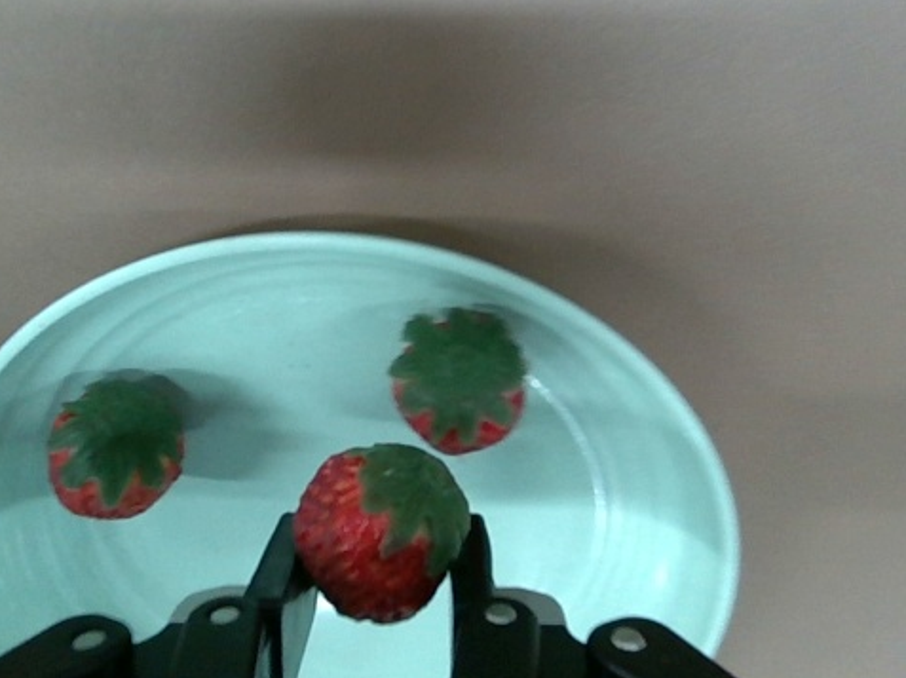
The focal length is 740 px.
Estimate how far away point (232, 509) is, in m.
0.203
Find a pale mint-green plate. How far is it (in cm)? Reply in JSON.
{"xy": [606, 508], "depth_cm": 19.7}
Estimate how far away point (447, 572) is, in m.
0.140
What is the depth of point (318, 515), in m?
0.139
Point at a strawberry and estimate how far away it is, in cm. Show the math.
Position in the image: (384, 515)
Edge pixels: (332, 603), (423, 452)
Span in pixels = √((423 - 332)² + (603 - 452)²) = 176 px
Actual span ≈ 3.3 cm
Distance = focal length × actual span / span in pixels = 740 × 3.3 / 176 = 13.9 cm
